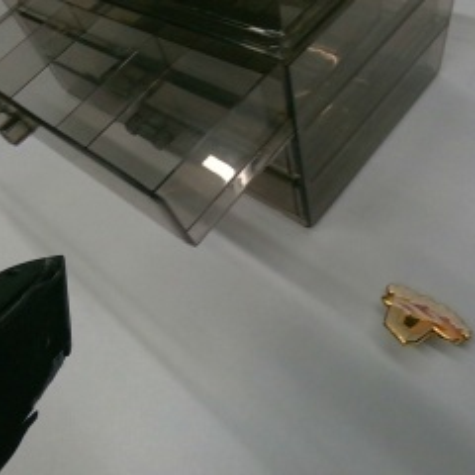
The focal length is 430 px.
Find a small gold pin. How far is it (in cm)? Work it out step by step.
Location: (426, 317)
Opposite edges: (384, 314), (454, 314)
Size in pixels = 454 − 384 = 70 px
Real size ≈ 2.9 cm
Depth = focal length × real size ÷ size in pixels = 430 × 2.9 ÷ 70 = 17.8 cm
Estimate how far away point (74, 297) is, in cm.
23.9
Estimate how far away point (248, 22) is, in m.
0.15
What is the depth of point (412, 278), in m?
0.20
